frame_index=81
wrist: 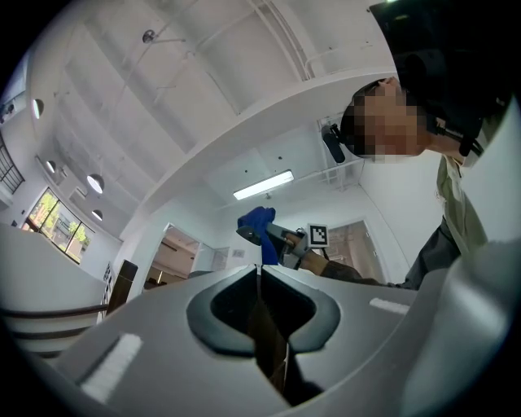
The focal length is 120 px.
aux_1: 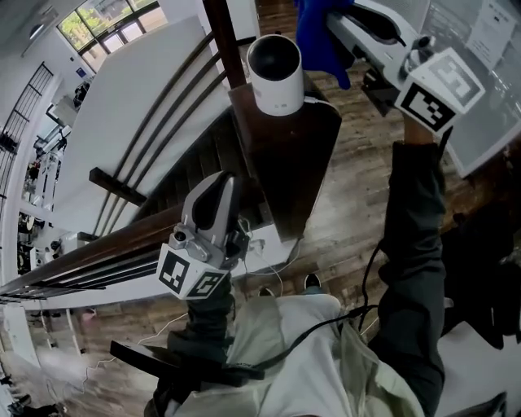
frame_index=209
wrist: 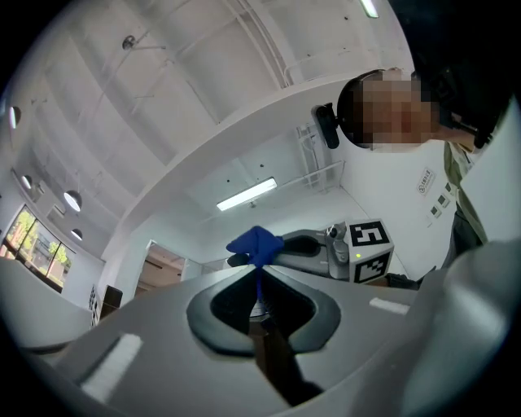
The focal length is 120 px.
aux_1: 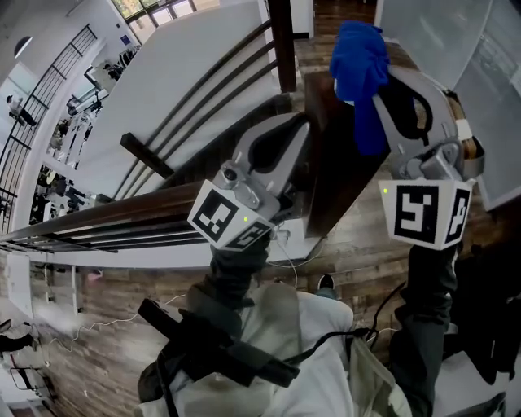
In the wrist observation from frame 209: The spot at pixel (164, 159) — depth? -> 2.07 m
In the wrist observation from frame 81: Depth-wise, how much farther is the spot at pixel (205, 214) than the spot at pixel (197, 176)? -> 2.10 m
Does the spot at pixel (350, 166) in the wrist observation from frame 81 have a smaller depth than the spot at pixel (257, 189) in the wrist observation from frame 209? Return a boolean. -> false
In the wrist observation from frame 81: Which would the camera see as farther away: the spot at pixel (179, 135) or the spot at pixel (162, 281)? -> the spot at pixel (162, 281)
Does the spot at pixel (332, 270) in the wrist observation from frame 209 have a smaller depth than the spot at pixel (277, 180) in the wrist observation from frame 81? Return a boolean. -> true
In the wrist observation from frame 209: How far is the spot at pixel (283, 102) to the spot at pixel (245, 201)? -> 1.68 m
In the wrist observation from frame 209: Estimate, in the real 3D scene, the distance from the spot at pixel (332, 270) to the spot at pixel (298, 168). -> 2.75 m
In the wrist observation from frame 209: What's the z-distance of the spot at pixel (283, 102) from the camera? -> 0.61 m
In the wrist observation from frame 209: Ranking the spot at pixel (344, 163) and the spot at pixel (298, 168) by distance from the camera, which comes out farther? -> the spot at pixel (298, 168)
